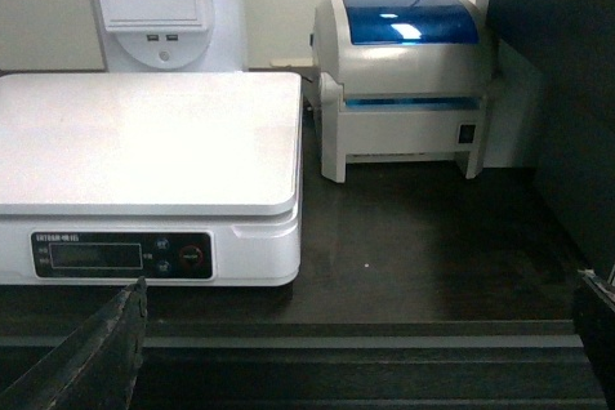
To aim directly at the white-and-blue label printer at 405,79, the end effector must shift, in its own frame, down.
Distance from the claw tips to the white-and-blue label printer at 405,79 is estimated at 428 millimetres.
